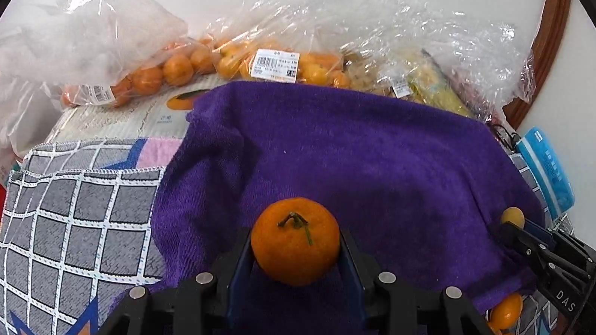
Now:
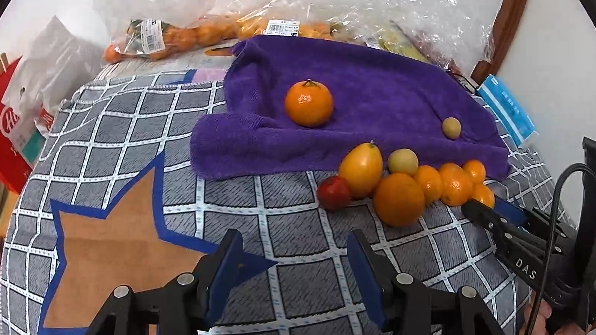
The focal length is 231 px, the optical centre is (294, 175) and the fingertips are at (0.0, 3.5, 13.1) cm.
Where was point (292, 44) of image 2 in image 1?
[282, 96]
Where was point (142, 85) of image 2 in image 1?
[80, 165]
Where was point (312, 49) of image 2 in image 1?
[313, 104]
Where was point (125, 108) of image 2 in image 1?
[59, 206]
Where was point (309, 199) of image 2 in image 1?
out of view
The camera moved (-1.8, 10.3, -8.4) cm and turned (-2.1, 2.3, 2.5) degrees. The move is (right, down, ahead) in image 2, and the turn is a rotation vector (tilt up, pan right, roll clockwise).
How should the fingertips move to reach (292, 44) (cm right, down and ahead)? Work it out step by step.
Same point in image 1: (282, 96)
Lens distortion: too large to triangulate
Depth: about 28.0 cm
Right of the camera: about -0.3 cm
Down from the camera: about -18.1 cm
Offset = (right, down, depth) - fingertips = (-0.3, -18.1, 28.0) - (0.0, 3.5, 13.1) = (-0.3, -21.6, 14.9) cm
Would the fingertips close on that exact spot? no
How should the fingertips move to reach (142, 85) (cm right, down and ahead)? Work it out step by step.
Same point in image 1: (80, 165)
Lens distortion: too large to triangulate
Depth: about 21.9 cm
Right of the camera: about -18.4 cm
Down from the camera: about -10.9 cm
Offset = (right, down, depth) - fingertips = (-18.4, -10.9, 21.9) - (0.0, 3.5, 13.1) = (-18.4, -14.4, 8.8) cm
Would the fingertips close on that exact spot? no
